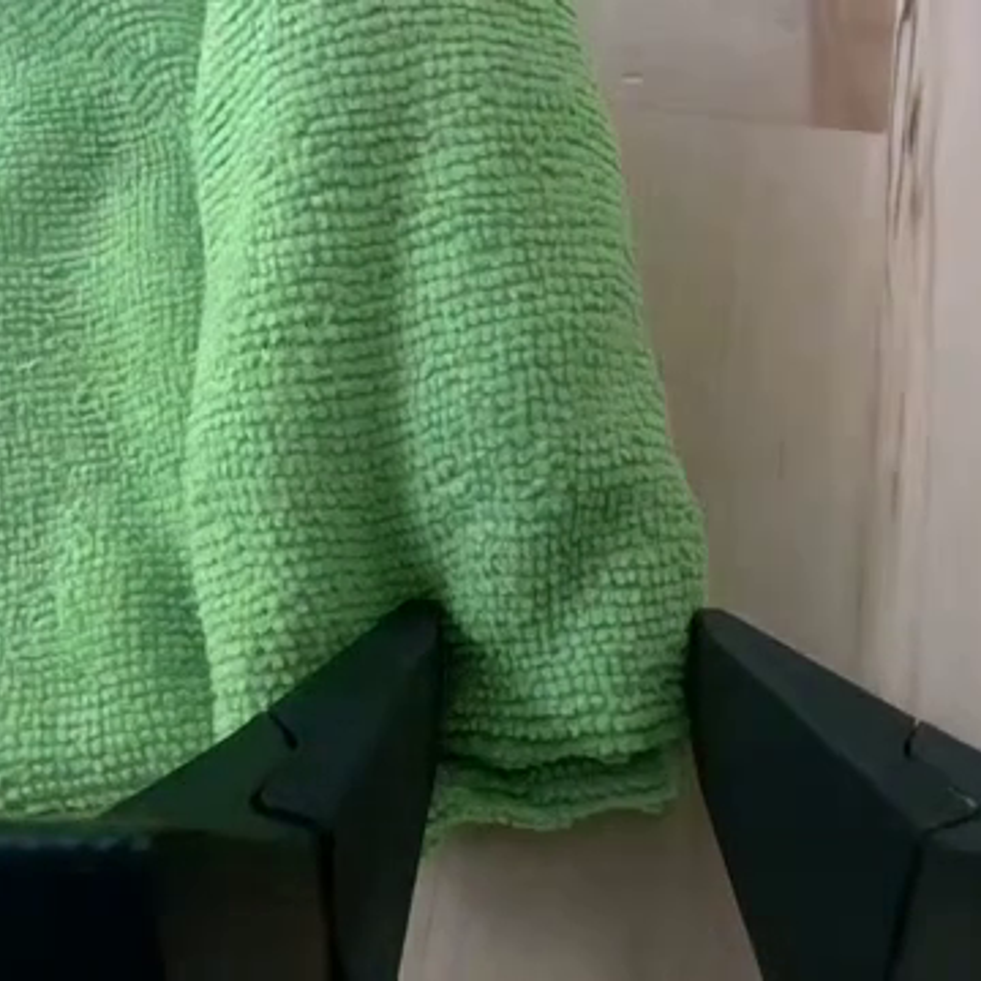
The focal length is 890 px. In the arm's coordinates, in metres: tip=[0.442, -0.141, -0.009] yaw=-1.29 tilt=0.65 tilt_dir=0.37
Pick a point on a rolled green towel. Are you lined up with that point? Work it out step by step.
Rolled green towel: at (440, 410)
Where the gripper would land if lowered vertically: (579, 653)
Error right in the picture: about -0.014 m
Error up in the picture: about 0.023 m
Picture right, in the arm's axes = (cos(yaw), sin(yaw)) = (cos(-1.29), sin(-1.29)) = (0.277, -0.961)
Picture up, in the arm's axes = (-sin(yaw), cos(yaw)) = (0.961, 0.277)
Move = error right * picture right + error up * picture up = -0.014 * (0.277, -0.961) + 0.023 * (0.961, 0.277) = (0.018, 0.020) m
New position = tip + move = (0.442, -0.141) + (0.018, 0.020) = (0.460, -0.121) m
Distance to move = sqrt(0.018^2 + 0.020^2) = 0.027 m
Lined up (within 0.02 m)? 0.027 >= 0.02, so no
